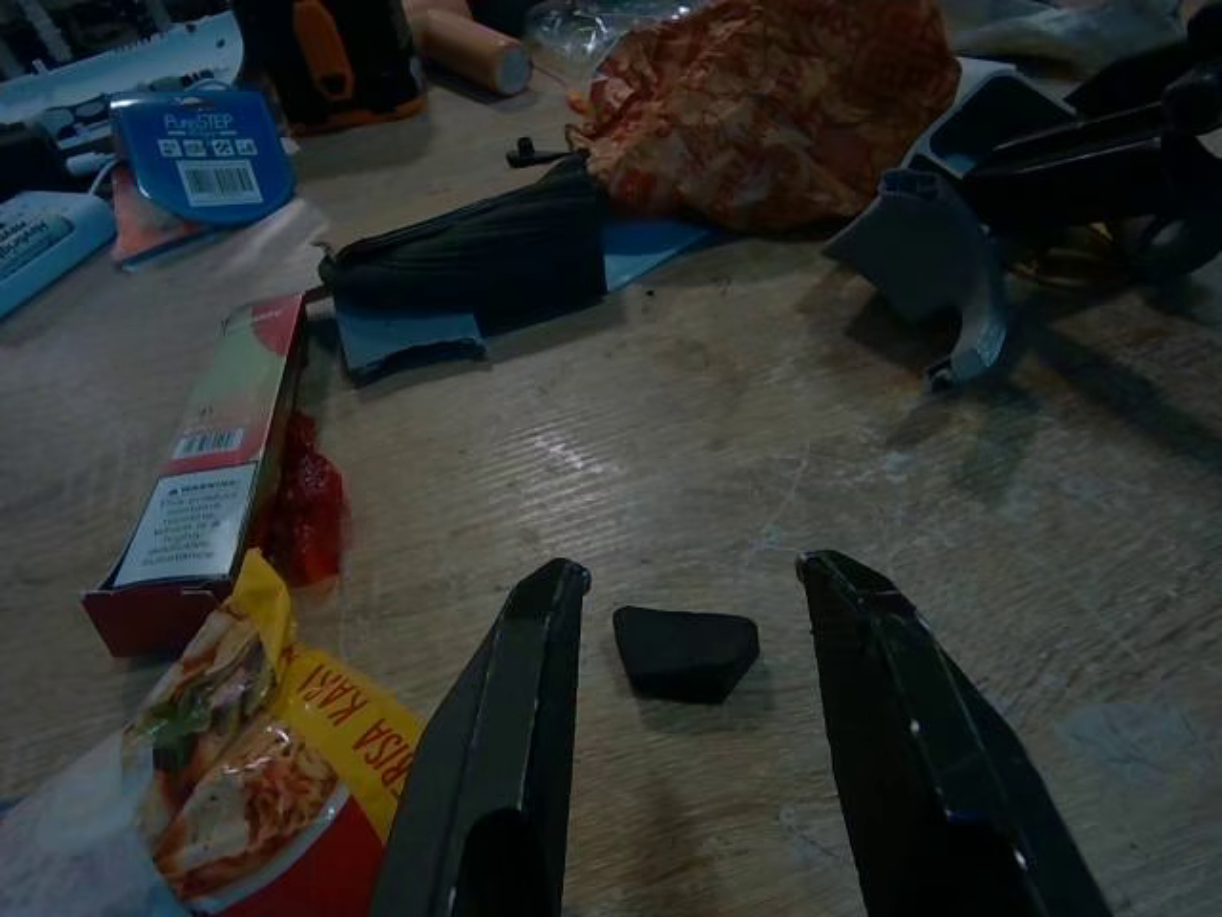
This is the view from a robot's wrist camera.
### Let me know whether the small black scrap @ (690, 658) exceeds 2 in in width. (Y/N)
N

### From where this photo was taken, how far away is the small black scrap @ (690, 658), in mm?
I'd estimate 173 mm.

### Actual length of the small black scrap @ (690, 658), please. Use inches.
I'd put the small black scrap @ (690, 658) at 1.2 in.

